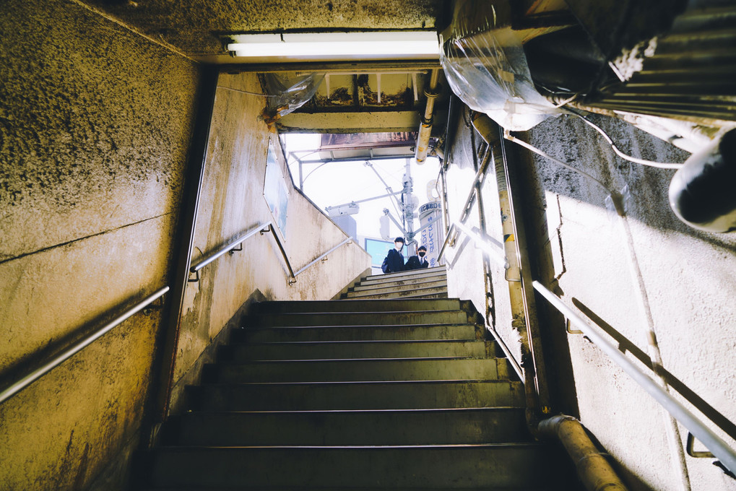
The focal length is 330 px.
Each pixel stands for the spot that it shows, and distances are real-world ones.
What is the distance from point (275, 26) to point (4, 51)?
4.16 feet

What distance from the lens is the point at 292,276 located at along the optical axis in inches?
186

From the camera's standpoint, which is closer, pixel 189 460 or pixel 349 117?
pixel 189 460

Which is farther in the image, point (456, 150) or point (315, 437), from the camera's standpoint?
point (456, 150)

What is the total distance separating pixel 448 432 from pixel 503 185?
5.26ft

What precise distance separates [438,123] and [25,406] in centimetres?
478

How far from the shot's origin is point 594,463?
1.36 meters

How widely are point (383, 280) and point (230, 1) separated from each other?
5444mm

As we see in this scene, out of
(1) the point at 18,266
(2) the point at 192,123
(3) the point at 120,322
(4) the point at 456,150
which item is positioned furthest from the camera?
(4) the point at 456,150

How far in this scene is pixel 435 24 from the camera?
6.57 feet

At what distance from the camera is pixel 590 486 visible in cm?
131

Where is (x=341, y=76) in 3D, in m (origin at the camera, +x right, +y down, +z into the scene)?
(-0.33, -2.07, 4.08)

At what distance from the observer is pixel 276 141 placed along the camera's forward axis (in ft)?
15.0

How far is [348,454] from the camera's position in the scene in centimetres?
169

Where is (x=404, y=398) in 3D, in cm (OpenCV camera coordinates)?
(23, 98, 212)

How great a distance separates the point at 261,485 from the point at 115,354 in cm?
97

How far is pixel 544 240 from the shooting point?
1.97 metres

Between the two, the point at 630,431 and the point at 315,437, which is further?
the point at 315,437

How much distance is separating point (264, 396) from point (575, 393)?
180 cm

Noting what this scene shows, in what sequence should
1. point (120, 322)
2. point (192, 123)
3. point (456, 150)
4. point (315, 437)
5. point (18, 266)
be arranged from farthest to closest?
point (456, 150) → point (192, 123) → point (315, 437) → point (120, 322) → point (18, 266)

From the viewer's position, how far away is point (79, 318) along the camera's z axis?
56.4 inches

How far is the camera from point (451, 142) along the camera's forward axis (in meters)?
4.40

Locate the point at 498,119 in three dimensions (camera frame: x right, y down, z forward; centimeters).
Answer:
(56, -54, 142)
